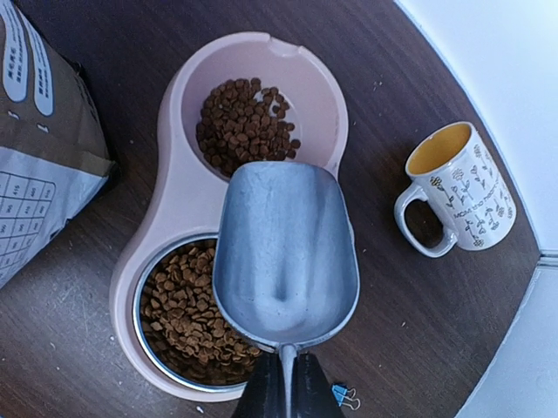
Does the pet food seen at (244, 122) lie farther from the camera than the spot at (451, 131)?
a) Yes b) No
b
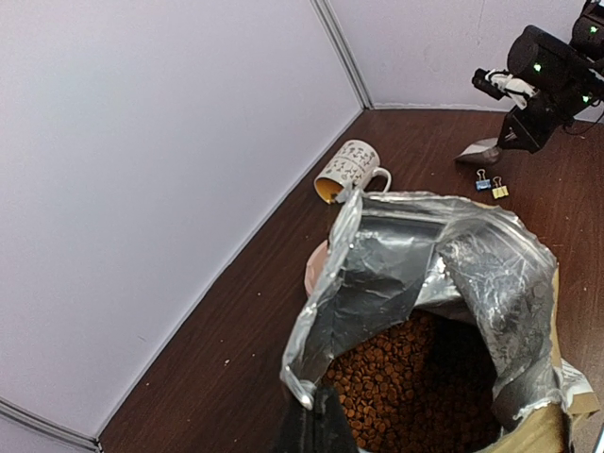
Does the bag seen at (396, 256) lie farther from the camera than the spot at (269, 92)?
a) Yes b) No
b
